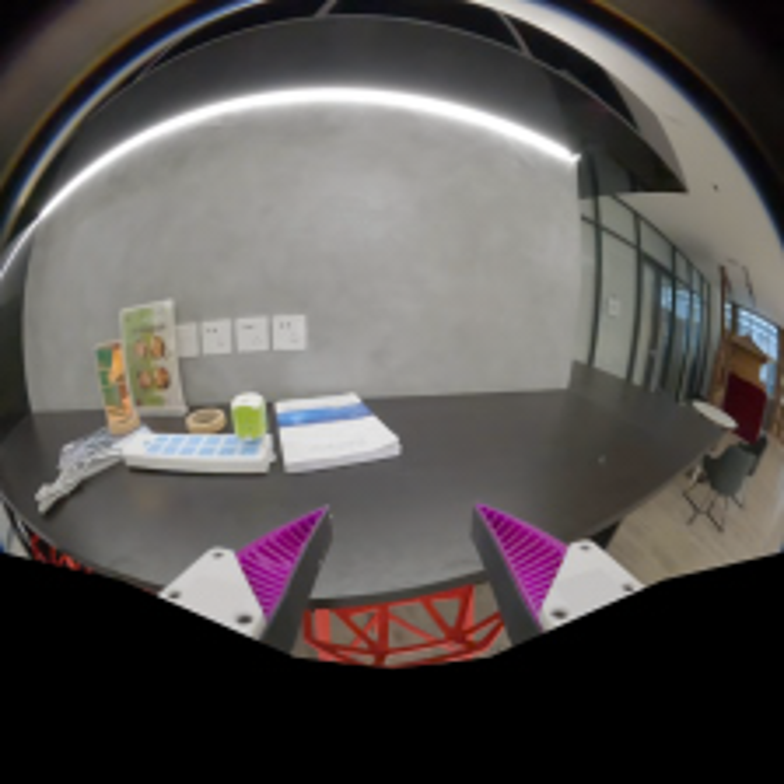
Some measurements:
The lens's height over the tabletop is 30cm.
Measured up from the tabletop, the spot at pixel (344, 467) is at 0cm.
